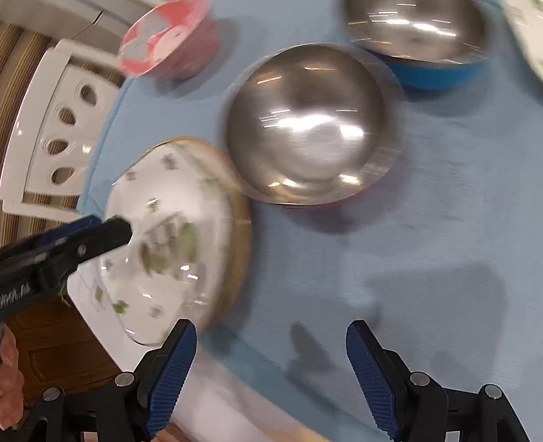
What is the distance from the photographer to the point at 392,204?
0.598 feet

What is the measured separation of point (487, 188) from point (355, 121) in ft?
0.363

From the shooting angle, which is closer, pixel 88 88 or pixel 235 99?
pixel 235 99

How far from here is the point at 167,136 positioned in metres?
0.292

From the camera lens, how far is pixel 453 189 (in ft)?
0.538

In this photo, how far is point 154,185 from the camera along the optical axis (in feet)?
0.720

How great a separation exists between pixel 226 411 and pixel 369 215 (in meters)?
0.233

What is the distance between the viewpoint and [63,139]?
1.312 feet

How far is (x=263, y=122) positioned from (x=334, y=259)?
11.4 centimetres

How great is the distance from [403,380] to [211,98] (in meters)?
0.295

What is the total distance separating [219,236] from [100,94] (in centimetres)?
49.2

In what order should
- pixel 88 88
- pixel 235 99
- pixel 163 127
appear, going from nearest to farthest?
pixel 235 99 < pixel 163 127 < pixel 88 88

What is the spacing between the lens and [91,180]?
370 millimetres

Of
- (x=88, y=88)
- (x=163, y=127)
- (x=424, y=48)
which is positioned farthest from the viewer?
(x=88, y=88)

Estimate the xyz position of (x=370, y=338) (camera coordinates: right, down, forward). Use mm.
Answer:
(39, 45, 93)

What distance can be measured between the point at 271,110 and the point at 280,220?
8.7 centimetres

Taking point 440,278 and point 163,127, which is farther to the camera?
point 163,127

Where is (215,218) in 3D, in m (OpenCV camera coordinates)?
(-0.039, -0.002, 0.187)

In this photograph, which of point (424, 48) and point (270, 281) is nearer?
point (424, 48)

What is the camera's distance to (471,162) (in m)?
0.160

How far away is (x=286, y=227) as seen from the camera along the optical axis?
21.6cm

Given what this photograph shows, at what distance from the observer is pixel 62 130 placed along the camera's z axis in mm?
394

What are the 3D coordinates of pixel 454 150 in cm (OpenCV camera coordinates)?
(13.7, -5.7, 16.6)
